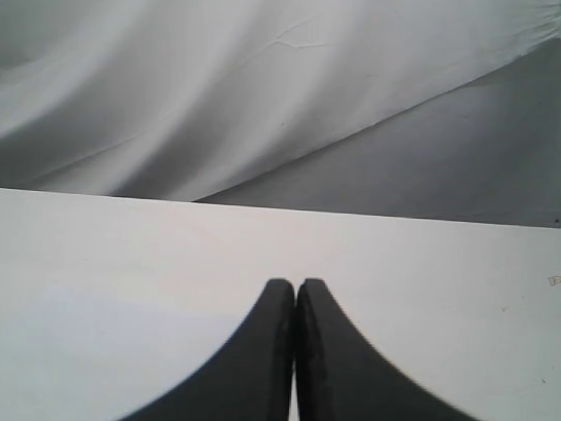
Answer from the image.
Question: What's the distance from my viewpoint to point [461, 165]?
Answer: Roughly 35.6 inches.

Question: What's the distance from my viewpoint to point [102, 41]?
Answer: Roughly 41.0 inches.

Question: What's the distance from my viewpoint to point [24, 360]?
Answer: Roughly 18.7 inches.

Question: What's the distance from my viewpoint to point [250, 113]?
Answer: Roughly 39.6 inches.

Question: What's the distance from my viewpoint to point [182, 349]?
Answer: Roughly 18.5 inches.

